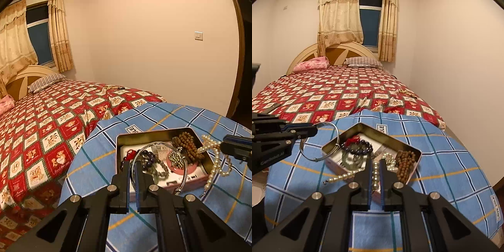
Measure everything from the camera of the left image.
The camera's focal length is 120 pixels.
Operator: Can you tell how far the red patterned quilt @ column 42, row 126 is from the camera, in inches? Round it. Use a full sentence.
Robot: The camera is separated from the red patterned quilt @ column 42, row 126 by 18 in.
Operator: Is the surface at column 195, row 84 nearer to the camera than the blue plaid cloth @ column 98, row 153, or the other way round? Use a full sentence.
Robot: Between the blue plaid cloth @ column 98, row 153 and the surface at column 195, row 84, the one closer to the camera is the blue plaid cloth @ column 98, row 153.
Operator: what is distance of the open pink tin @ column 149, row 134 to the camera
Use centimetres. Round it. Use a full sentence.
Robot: The distance from the camera to the open pink tin @ column 149, row 134 is 29 cm.
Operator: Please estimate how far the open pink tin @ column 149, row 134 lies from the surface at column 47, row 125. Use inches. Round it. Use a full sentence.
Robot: A string stretched from the open pink tin @ column 149, row 134 to the surface at column 47, row 125 would measure 17 in.
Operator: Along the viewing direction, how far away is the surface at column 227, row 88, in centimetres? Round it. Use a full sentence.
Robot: From the viewpoint of this photo, the surface at column 227, row 88 is 83 cm away.
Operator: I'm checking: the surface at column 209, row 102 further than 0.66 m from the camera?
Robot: Yes
